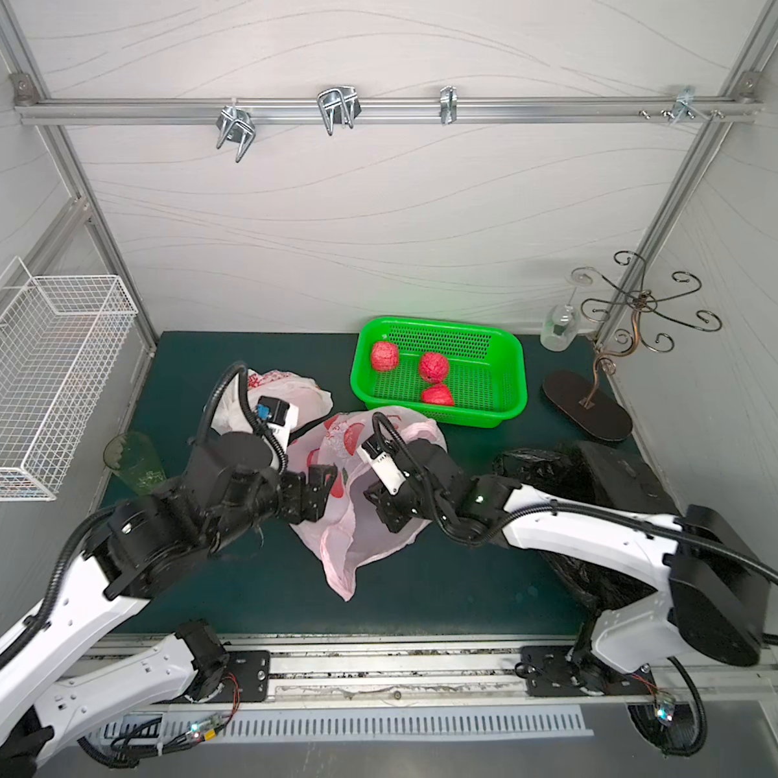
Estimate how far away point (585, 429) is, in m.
1.037
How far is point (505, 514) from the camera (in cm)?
57.1
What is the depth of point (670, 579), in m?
0.432
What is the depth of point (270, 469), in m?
0.457
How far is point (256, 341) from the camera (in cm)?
121.0
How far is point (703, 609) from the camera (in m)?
0.425
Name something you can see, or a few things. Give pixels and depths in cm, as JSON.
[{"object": "clear glass bottle", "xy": [560, 329], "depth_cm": 97.8}, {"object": "white wire basket", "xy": [48, 347], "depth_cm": 77.9}, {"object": "metal hook stand", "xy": [644, 305], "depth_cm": 85.8}, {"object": "aluminium base rail", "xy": [343, 664], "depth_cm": 76.7}]
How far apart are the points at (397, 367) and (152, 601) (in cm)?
80.2
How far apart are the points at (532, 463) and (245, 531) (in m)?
0.588
